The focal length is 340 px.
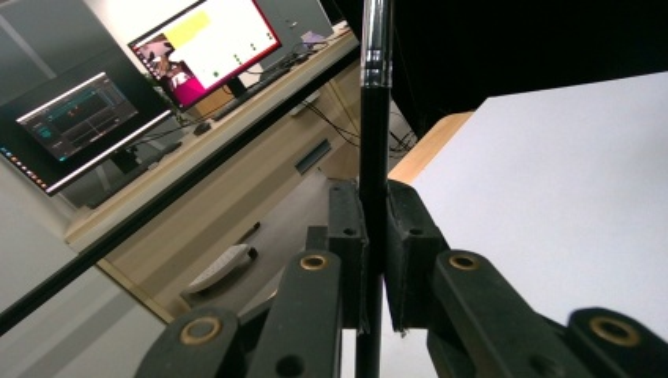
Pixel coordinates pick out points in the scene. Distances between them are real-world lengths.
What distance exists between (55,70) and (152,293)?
4.131ft

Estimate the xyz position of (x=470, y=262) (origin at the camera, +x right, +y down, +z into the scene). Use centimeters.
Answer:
(2.8, 1.5, 7.1)

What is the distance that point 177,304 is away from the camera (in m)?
1.39

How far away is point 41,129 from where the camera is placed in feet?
4.47

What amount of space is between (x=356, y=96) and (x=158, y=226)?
1086 millimetres

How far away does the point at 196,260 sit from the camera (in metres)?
1.39

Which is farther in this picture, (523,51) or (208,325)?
(523,51)

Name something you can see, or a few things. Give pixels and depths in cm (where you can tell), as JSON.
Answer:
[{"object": "wooden desk", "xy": [237, 158]}, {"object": "pen", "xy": [375, 118], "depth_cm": 9.1}]

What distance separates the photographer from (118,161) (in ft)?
5.29

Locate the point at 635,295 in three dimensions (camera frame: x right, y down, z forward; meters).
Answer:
(0.208, 0.074, 0.235)

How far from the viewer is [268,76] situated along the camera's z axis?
1.84 m

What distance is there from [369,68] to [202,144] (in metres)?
1.34

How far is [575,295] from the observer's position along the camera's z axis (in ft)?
0.84

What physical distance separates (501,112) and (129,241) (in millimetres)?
1267

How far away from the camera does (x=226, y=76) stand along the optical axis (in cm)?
170.5

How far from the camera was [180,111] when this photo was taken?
1.66 meters

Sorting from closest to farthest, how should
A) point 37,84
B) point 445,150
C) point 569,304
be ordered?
point 569,304
point 445,150
point 37,84

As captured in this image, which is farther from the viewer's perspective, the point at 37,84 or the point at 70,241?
the point at 37,84
